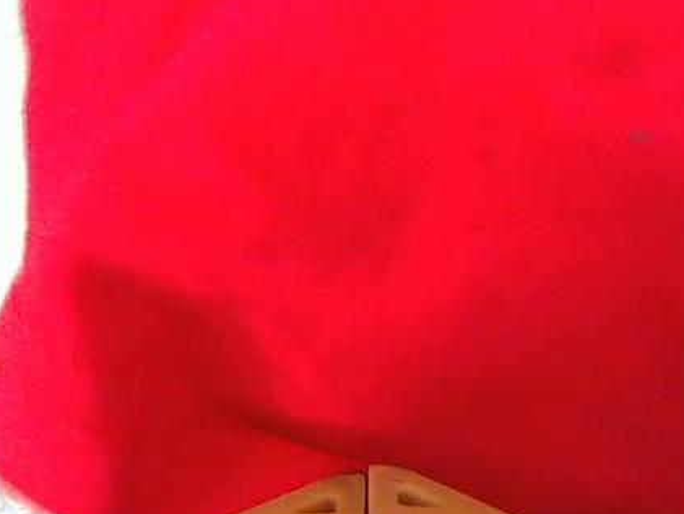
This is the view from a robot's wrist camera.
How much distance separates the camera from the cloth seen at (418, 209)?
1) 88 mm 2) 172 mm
1
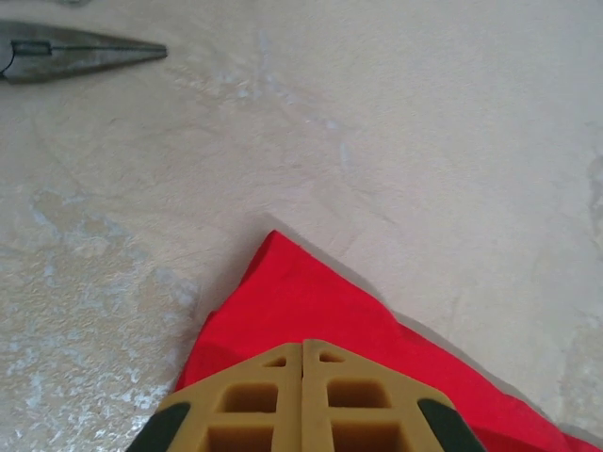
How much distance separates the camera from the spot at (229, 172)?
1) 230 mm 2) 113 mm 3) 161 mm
3
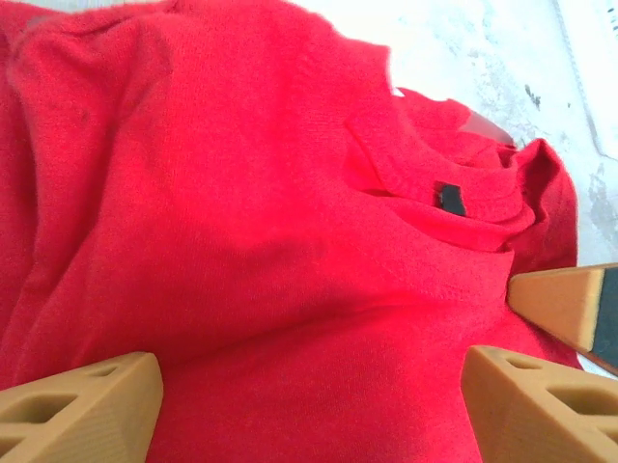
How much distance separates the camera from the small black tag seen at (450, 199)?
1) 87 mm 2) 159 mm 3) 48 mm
2
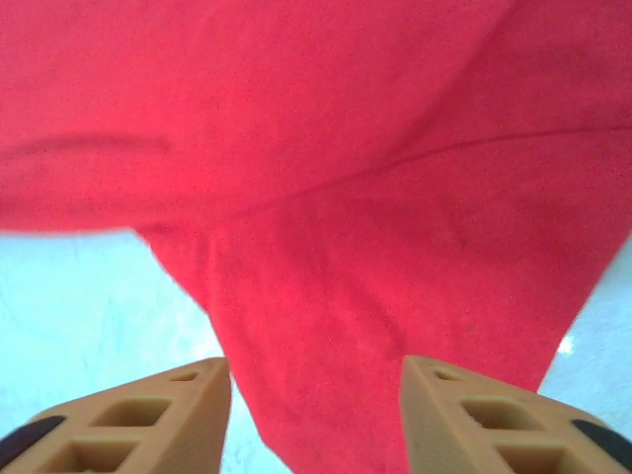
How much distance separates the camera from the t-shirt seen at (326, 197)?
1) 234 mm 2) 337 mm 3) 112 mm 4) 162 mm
4
